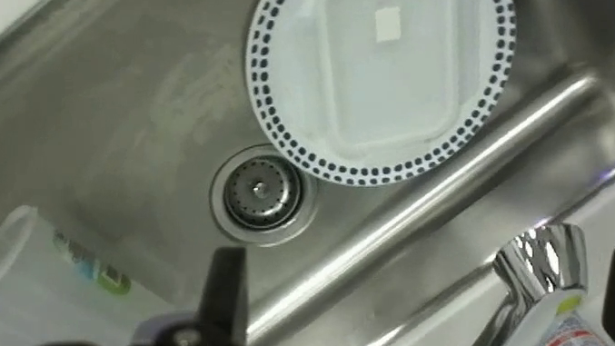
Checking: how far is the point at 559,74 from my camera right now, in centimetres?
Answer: The camera is 70.2 centimetres from the point at 559,74.
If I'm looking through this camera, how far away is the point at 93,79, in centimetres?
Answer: 60.5 centimetres.
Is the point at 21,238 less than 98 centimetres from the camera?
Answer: Yes.
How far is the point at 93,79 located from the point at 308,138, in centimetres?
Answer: Estimated: 21.3 centimetres.
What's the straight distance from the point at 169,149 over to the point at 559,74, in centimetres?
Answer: It's about 40.8 centimetres.
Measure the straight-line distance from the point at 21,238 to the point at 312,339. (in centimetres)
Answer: 30.4 centimetres
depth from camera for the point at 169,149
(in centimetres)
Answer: Maybe 65.5 centimetres.
